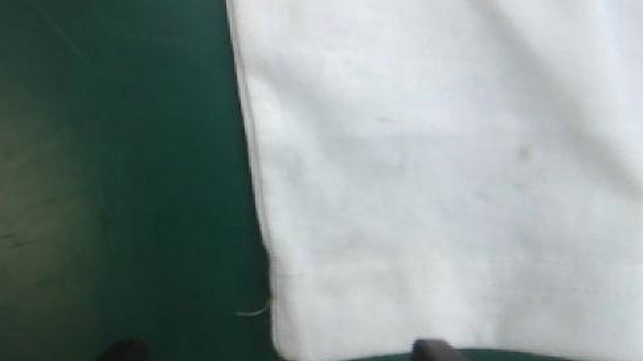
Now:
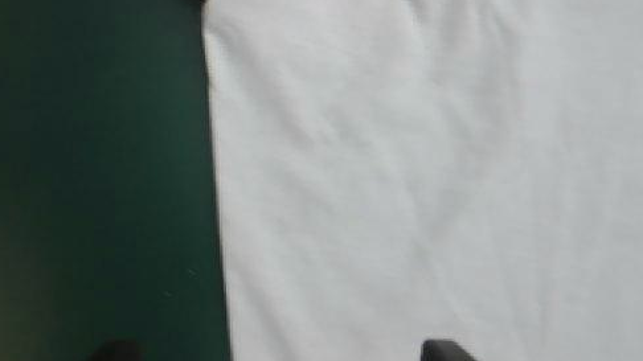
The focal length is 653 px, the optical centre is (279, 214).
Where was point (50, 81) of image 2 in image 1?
out of view
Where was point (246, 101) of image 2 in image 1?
out of view
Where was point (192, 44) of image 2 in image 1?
out of view
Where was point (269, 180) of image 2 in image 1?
out of view
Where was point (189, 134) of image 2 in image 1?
out of view
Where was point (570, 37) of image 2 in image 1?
out of view
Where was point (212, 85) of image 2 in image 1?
out of view
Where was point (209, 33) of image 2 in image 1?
out of view
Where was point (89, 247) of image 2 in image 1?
out of view
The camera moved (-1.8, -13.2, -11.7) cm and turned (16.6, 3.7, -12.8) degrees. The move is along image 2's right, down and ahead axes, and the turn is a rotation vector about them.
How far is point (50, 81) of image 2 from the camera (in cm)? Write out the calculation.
In image 1: out of view, so can't triangulate
Depth: about 26.9 cm
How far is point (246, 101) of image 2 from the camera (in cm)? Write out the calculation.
In image 1: out of view, so can't triangulate
Depth: about 27.5 cm
